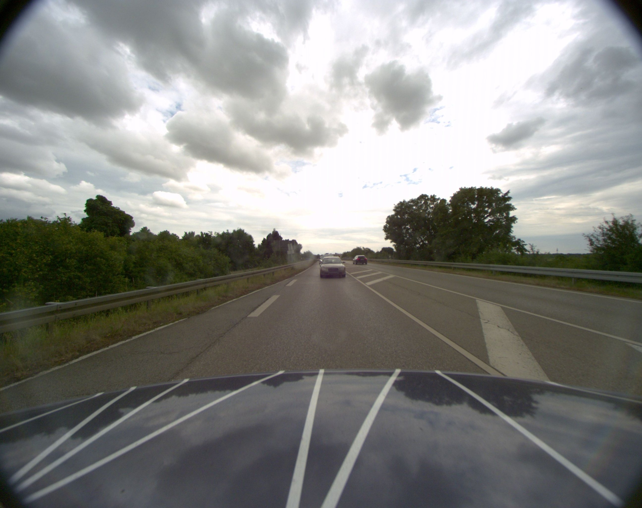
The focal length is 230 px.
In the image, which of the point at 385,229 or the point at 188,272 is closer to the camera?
the point at 188,272

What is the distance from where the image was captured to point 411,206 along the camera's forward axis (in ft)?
104

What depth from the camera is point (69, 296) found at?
11714 mm

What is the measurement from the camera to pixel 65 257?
11885 millimetres

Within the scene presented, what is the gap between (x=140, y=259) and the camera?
17.3 m

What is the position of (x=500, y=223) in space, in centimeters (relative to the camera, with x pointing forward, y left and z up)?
(2087, -1648, 301)

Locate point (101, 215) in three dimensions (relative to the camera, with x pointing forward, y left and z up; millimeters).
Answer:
(18973, 18569, 3420)

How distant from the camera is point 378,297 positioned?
8580 mm

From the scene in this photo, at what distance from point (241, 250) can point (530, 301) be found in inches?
1856

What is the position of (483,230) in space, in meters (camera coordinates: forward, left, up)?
(21.73, -15.49, 2.51)

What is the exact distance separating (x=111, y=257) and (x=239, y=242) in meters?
35.4

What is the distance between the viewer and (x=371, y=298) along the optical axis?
332 inches

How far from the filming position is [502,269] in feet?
39.4

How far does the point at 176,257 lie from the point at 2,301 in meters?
11.0

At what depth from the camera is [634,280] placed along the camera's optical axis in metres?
6.95

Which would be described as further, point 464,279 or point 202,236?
point 202,236

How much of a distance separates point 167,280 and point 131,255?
304 centimetres

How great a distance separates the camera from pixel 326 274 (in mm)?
15203

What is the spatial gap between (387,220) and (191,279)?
2734 centimetres

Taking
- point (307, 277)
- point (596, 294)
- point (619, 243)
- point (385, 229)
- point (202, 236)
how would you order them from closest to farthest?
point (596, 294), point (619, 243), point (307, 277), point (385, 229), point (202, 236)

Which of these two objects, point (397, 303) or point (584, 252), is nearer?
point (397, 303)

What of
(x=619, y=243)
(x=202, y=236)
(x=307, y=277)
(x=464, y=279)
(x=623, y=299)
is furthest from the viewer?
(x=202, y=236)

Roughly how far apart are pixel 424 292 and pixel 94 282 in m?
17.7
